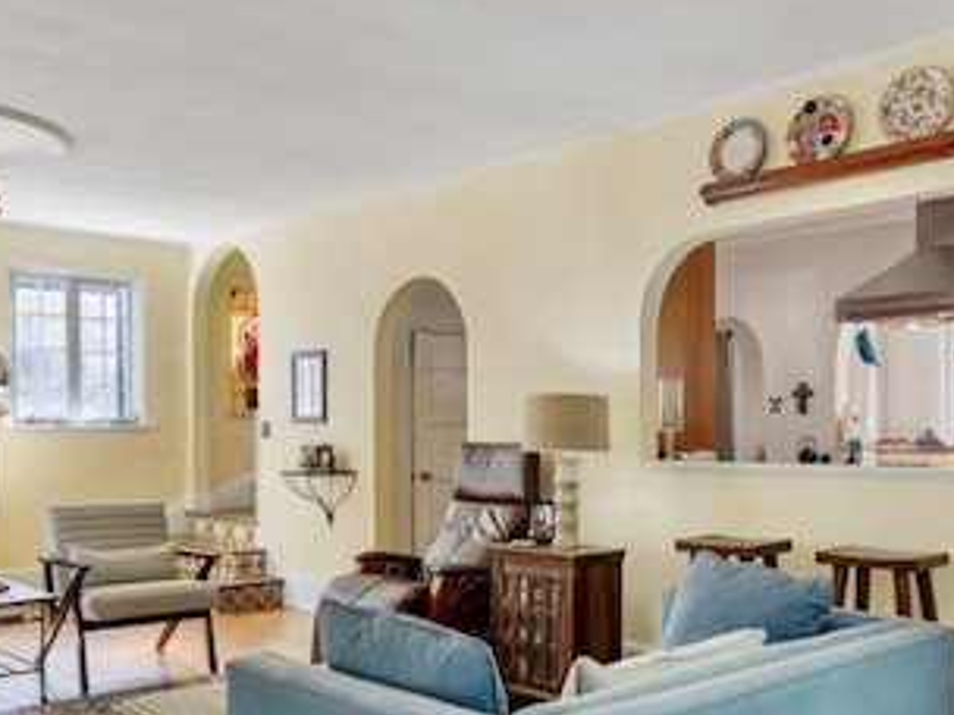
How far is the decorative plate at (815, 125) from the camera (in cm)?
432.2
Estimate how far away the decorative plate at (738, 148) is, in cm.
463.3
